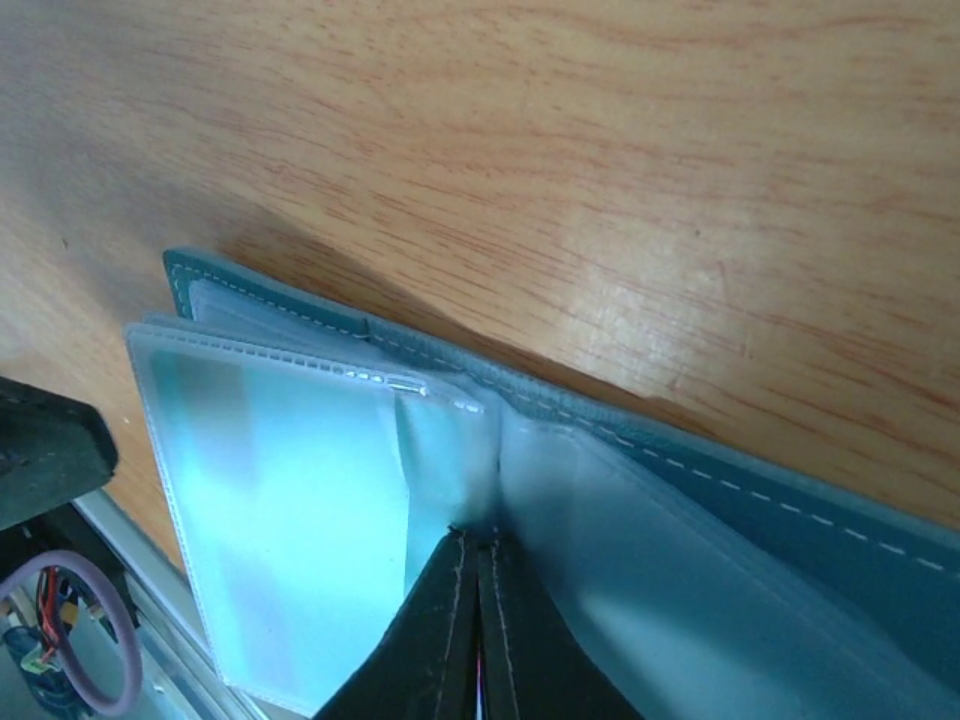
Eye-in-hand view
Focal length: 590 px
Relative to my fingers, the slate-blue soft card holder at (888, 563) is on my right.
